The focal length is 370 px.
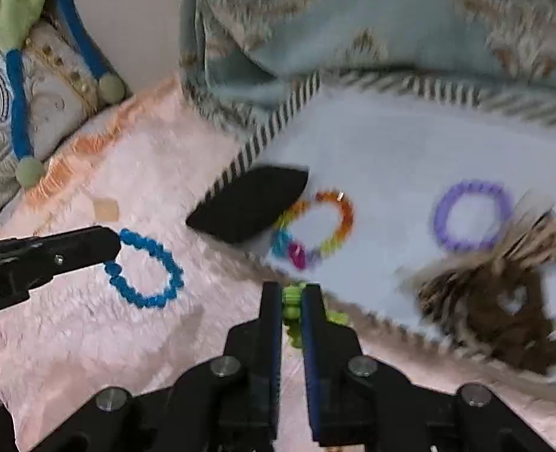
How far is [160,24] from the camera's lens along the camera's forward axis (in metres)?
0.588

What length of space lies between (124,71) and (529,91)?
2.640 ft

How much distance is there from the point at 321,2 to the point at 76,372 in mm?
455

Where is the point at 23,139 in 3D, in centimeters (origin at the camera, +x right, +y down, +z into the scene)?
(-53.4, -17.0, 61.5)

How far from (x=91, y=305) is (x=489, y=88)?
426mm

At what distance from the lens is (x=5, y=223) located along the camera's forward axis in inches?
20.94

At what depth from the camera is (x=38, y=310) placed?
0.333 metres

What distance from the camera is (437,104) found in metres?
0.316

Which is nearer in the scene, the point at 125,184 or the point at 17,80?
the point at 125,184

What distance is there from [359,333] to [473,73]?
0.261 m

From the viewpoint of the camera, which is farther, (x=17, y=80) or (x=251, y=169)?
(x=17, y=80)

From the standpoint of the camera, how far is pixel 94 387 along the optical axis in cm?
25.5

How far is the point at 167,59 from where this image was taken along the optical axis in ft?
2.132

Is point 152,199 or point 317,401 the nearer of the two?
point 317,401

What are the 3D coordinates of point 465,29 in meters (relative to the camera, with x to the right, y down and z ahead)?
(0.175, -0.180, 0.273)

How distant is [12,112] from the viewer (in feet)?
1.974

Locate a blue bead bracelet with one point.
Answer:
(146,273)

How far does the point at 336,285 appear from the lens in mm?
261
